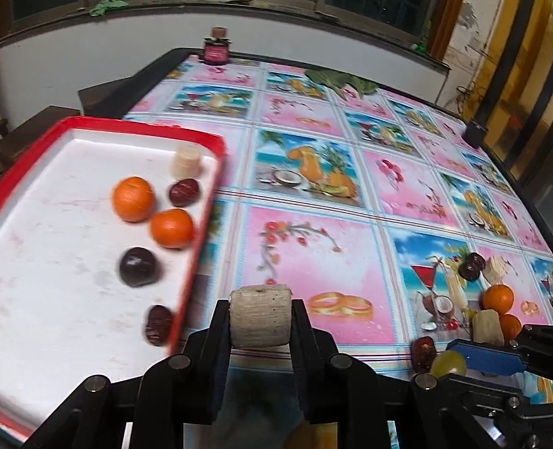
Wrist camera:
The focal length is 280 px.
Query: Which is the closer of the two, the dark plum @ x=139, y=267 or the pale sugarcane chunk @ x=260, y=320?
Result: pale sugarcane chunk
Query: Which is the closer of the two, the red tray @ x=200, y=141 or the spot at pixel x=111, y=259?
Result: spot at pixel x=111, y=259
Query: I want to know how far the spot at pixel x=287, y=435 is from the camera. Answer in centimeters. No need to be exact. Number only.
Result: 14
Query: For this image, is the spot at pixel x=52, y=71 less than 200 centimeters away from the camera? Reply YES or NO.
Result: YES
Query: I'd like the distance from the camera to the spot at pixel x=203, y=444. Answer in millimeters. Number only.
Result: 122
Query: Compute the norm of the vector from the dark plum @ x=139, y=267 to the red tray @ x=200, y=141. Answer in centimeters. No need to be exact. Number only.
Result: 17
